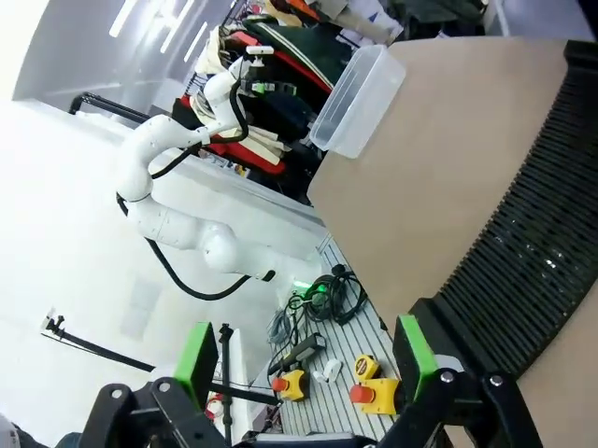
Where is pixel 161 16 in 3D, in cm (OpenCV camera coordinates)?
(-180.3, -280.4, 351.6)

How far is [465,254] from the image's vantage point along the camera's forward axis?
456mm

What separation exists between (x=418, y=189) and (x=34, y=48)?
2370 mm

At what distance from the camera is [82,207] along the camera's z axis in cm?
186.7

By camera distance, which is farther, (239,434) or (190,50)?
(190,50)

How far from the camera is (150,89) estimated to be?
16.513ft

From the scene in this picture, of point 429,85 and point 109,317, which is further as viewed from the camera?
point 109,317

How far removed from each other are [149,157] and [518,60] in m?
0.94

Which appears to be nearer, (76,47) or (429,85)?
(429,85)

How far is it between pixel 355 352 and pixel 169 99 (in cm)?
637.1

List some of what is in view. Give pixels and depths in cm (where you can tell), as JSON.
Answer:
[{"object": "clear plastic box", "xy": [362, 88]}, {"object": "long black slotted rack", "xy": [533, 245], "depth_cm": 33.7}]

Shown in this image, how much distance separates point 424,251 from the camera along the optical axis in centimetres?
54.1

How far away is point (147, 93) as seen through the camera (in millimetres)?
4945

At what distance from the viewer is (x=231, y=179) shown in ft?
7.44

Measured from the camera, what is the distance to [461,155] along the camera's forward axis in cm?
53.9

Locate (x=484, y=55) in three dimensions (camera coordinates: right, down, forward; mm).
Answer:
(374, -356, 547)

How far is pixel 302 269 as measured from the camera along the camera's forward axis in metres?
1.08

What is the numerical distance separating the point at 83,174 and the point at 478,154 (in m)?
2.10
